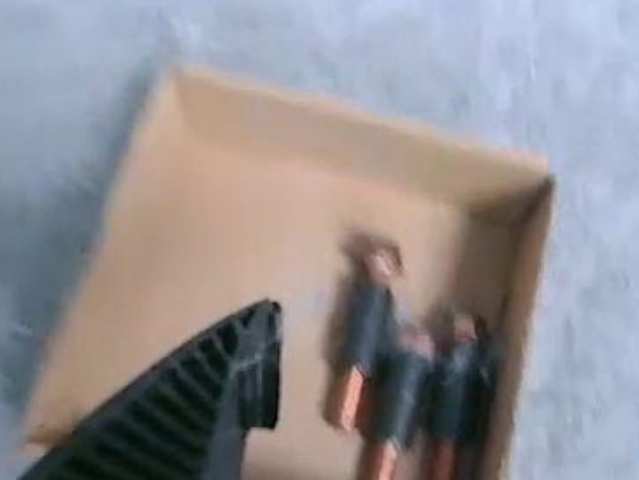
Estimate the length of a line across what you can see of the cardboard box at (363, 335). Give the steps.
True span ≈ 15.8 cm
Endpoints: (93, 258), (518, 379)
Apparent span = √((518 - 93)² + (379 - 258)²) = 442 px
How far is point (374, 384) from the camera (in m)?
0.309
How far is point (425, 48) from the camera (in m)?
0.382
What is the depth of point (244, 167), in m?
0.353
